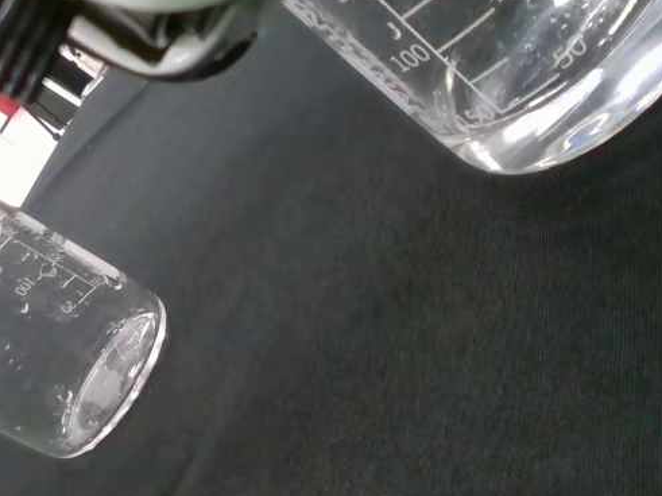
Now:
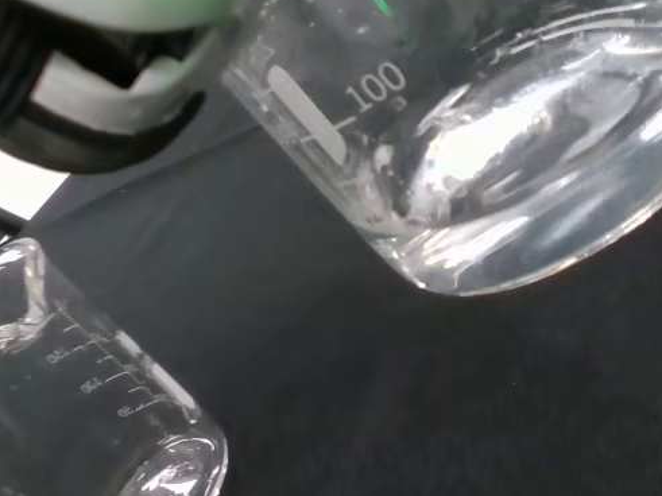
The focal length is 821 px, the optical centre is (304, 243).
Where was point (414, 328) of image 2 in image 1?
[318, 144]
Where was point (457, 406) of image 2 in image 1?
[353, 192]
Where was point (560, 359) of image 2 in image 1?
hidden
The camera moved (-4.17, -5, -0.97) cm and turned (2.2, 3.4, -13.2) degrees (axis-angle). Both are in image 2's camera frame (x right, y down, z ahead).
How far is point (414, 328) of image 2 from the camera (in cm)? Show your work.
Match in image 1: (318, 144)
Lens distortion: small
Without the rotation = (318, 144) rotated by (-2.2, -3.4, 13.2) degrees = (288, 176)
Shift in y = 176 - 328 = -152 px
Pixels from centre = 176 - 243 = -67 px
Depth = (focal length * move down - pixels from centre * move ahead) / shift = (821 * (-5) - (-67) * (-0.97)) / (-152) = (-4105 - 64.99) / (-152) = -4169.99 / (-152) = 27.4 cm
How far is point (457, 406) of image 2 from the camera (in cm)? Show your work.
Match in image 1: (353, 192)
Lens distortion: small
Without the rotation = (353, 192) rotated by (-2.2, -3.4, 13.2) degrees = (311, 230)
Shift in y = 230 - 406 = -176 px
Pixels from centre = 230 - 243 = -13 px
Depth = (focal length * move down - pixels from centre * move ahead) / shift = (821 * (-5) - (-13) * (-0.97)) / (-176) = (-4105 - 12.61) / (-176) = -4117.61 / (-176) = 23.4 cm
